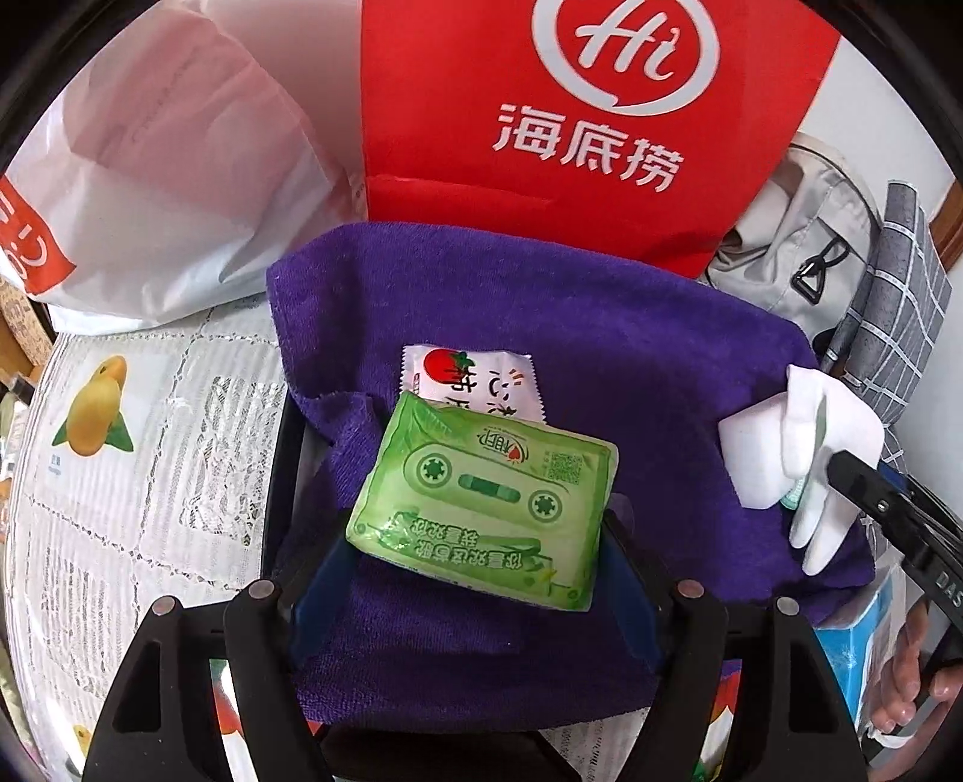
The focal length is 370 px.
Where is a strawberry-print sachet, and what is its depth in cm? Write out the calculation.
Location: (470, 379)
Endpoints: (402, 369), (537, 389)
Apparent size = sqrt((537 - 402)^2 + (389 - 369)^2) = 136 px
Actual size ≈ 6.1 cm
Distance = focal length * actual size / apparent size = 370 * 6.1 / 136 = 16.6 cm
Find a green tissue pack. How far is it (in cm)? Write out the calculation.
Location: (485, 491)
Endpoints: (370, 472), (599, 528)
Apparent size = sqrt((599 - 370)^2 + (528 - 472)^2) = 236 px
Actual size ≈ 6.8 cm
Distance = focal length * actual size / apparent size = 370 * 6.8 / 236 = 10.7 cm
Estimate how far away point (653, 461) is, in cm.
16.9
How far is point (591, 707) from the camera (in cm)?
9.4
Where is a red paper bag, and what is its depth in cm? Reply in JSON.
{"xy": [590, 121], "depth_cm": 12.4}
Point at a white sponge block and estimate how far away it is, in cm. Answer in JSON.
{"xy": [750, 461], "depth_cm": 15.1}
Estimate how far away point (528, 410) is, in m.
0.159
